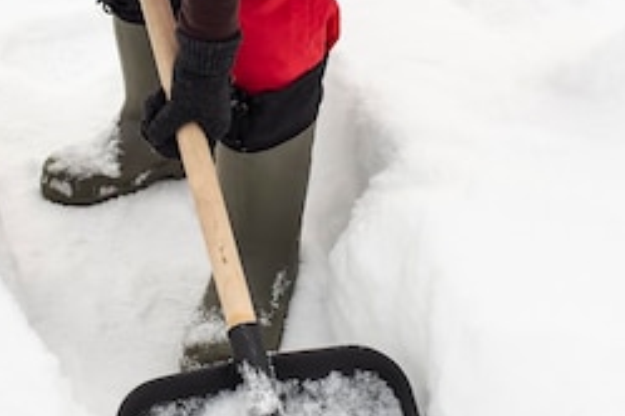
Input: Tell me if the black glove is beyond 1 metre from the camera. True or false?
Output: True.
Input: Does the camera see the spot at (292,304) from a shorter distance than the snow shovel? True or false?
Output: False.
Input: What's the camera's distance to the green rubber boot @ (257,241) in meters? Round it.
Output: 2.7
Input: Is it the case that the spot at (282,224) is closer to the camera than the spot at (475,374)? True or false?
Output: False.
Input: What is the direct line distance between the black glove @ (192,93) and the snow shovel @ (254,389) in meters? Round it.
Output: 0.4
